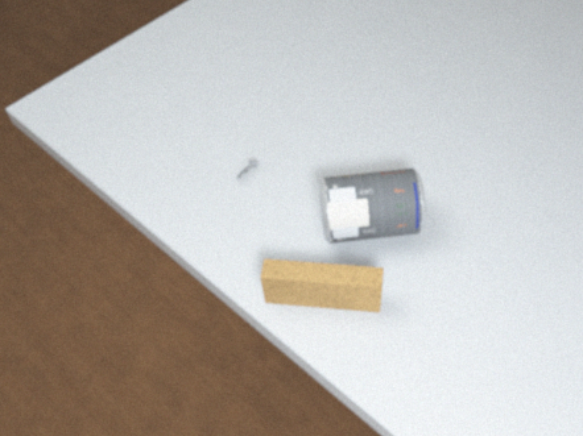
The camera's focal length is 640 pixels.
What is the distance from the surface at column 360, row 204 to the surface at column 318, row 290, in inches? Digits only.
4
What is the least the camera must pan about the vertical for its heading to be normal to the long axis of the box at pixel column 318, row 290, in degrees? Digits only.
8
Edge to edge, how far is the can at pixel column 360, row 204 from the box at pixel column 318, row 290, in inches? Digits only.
2
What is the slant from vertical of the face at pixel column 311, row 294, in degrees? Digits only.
0
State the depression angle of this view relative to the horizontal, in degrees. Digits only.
51
